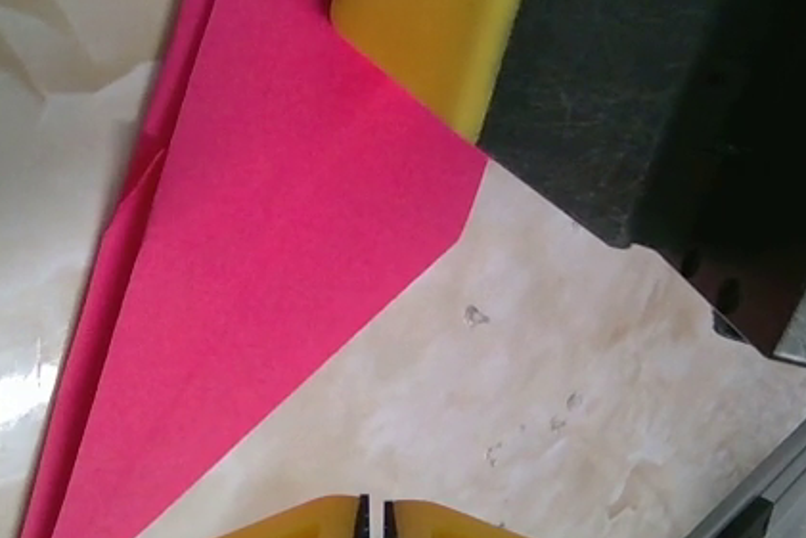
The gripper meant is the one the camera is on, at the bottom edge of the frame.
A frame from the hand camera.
[request] which way to nudge the arm for the paper located at x=314, y=190, left or right
[reply] left
[request] From the camera's perspective on the wrist, up or down to point at the paper located at x=314, y=190?
[reply] up
[request] Along the tool's pointing axis, how far past the tip is the paper located at x=314, y=190? Spell it out.
[reply] eight centimetres
